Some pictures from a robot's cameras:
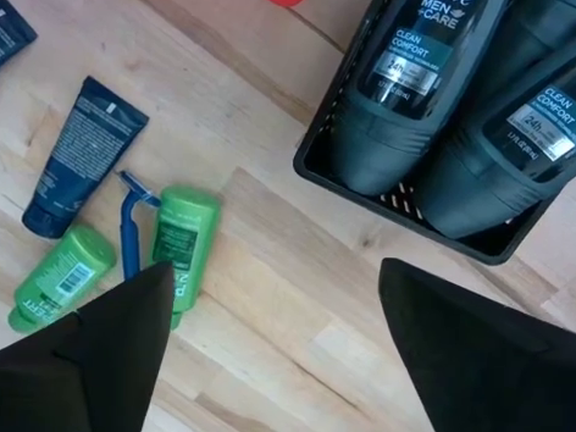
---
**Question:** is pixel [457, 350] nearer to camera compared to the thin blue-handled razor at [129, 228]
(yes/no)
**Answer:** yes

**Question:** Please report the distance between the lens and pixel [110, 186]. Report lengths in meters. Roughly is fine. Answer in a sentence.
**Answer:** From the lens, pixel [110, 186] is about 0.25 meters away.

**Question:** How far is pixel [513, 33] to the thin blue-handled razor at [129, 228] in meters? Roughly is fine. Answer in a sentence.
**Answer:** The distance of pixel [513, 33] from the thin blue-handled razor at [129, 228] is about 0.22 meters.

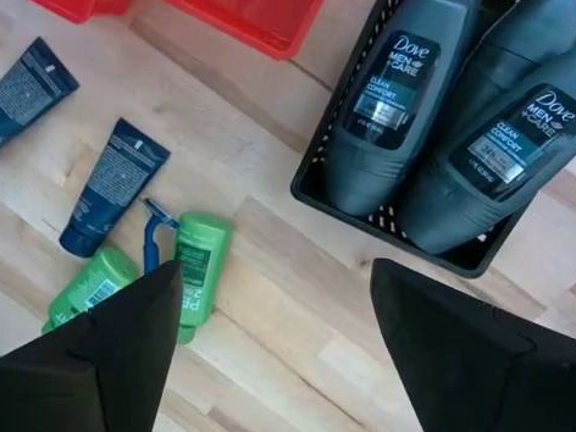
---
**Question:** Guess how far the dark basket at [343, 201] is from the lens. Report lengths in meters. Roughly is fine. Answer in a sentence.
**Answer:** From the lens, the dark basket at [343, 201] is about 0.22 meters away.

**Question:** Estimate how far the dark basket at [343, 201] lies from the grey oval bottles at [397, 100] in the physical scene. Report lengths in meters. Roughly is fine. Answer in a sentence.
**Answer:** The direct distance between the grey oval bottles at [397, 100] and the dark basket at [343, 201] works out to 0.06 meters.

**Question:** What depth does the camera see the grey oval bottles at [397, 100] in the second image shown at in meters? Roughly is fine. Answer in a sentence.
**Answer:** The z-distance from the camera to the grey oval bottles at [397, 100] in the second image shown is 0.19 meters.

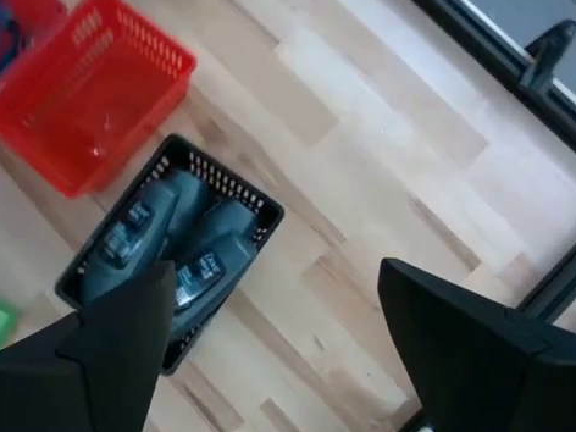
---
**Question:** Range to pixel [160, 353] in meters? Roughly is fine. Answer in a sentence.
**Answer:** The distance from the camera to pixel [160, 353] comes out to 0.09 meters.

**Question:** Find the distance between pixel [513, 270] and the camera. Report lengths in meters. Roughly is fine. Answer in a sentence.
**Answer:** Pixel [513, 270] is at a depth of 0.38 meters.

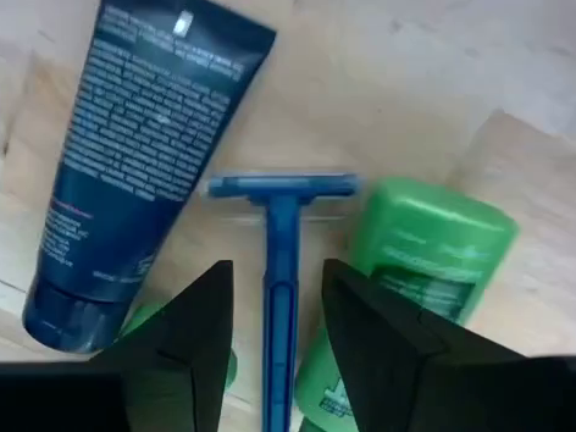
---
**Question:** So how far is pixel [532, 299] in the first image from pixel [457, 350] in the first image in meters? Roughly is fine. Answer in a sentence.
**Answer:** The straight-line distance between pixel [532, 299] in the first image and pixel [457, 350] in the first image is 0.21 meters.

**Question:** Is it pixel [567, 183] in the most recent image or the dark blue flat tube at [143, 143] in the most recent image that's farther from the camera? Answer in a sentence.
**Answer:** Depth comparison of pixel [567, 183] in the most recent image and the dark blue flat tube at [143, 143] in the most recent image: the farther is pixel [567, 183] in the most recent image.

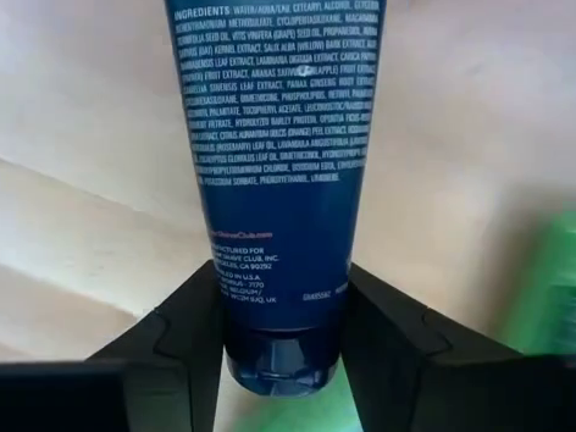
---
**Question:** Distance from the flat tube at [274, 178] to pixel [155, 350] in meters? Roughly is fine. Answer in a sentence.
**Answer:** The distance separating pixel [155, 350] and the flat tube at [274, 178] is roughly 0.03 meters.

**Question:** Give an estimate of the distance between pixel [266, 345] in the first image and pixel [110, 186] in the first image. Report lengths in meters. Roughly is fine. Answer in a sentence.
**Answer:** The real-world distance between pixel [266, 345] in the first image and pixel [110, 186] in the first image is approximately 0.16 meters.

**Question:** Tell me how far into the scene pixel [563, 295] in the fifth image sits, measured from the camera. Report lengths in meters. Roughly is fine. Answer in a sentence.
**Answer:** From the lens, pixel [563, 295] in the fifth image is about 0.12 meters away.

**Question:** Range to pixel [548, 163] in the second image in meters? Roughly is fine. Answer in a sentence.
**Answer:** In camera coordinates, pixel [548, 163] in the second image has a depth of 0.18 meters.

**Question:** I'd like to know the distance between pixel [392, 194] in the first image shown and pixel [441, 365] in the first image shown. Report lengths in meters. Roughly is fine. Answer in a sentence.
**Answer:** The distance from pixel [392, 194] in the first image shown to pixel [441, 365] in the first image shown is 0.12 meters.

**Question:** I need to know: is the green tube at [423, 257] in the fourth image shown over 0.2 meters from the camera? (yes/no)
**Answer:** no

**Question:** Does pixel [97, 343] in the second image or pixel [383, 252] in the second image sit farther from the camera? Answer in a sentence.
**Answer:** Measured from the camera, the farther of pixel [97, 343] in the second image and pixel [383, 252] in the second image is pixel [383, 252] in the second image.

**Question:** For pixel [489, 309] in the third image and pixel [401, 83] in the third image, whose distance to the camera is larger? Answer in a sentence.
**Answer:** When pixel [489, 309] in the third image and pixel [401, 83] in the third image are compared by camera distance, the farther is pixel [401, 83] in the third image.

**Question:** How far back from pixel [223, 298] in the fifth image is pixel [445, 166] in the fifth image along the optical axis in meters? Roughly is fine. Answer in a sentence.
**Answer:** Along the optical axis, pixel [445, 166] in the fifth image is offset behind pixel [223, 298] in the fifth image by 0.05 meters.

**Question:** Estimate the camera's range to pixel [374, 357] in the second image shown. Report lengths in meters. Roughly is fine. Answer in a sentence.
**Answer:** The distance between the lens and pixel [374, 357] in the second image shown is 0.30 meters.

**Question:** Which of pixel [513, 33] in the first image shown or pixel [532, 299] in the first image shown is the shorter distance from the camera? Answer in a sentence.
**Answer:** Looking at pixel [513, 33] in the first image shown and pixel [532, 299] in the first image shown, the camera sits closer to pixel [513, 33] in the first image shown.

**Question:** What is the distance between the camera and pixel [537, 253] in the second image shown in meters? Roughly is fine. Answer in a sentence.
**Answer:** Pixel [537, 253] in the second image shown sits 0.27 meters from the camera.

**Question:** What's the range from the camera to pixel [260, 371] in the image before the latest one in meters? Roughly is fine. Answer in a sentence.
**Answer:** In camera coordinates, pixel [260, 371] in the image before the latest one has a depth of 0.15 meters.

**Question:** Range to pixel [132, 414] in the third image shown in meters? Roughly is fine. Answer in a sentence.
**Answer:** The distance from the camera to pixel [132, 414] in the third image shown comes out to 0.08 meters.

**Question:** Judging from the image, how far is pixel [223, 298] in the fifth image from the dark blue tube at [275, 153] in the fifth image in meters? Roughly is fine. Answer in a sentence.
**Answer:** The distance separating pixel [223, 298] in the fifth image and the dark blue tube at [275, 153] in the fifth image is roughly 0.04 meters.

